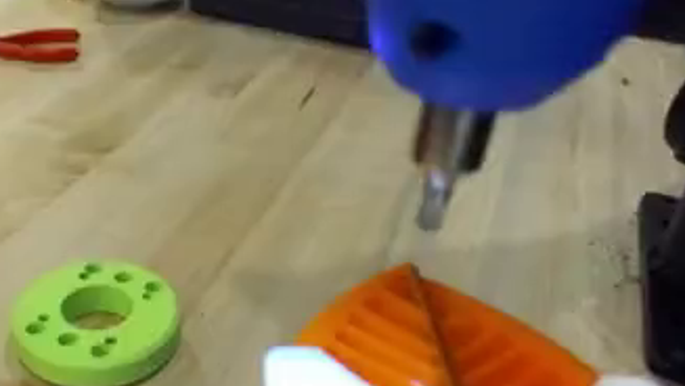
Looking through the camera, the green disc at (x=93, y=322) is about 40.3 cm away.
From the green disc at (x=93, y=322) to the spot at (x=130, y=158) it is 19.6 cm.
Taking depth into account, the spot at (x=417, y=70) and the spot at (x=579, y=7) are 2.1 cm apart.
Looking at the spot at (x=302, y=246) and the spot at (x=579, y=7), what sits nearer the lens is the spot at (x=579, y=7).
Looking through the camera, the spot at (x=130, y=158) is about 57.1 cm away.
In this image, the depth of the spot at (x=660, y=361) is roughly 44.2 cm.
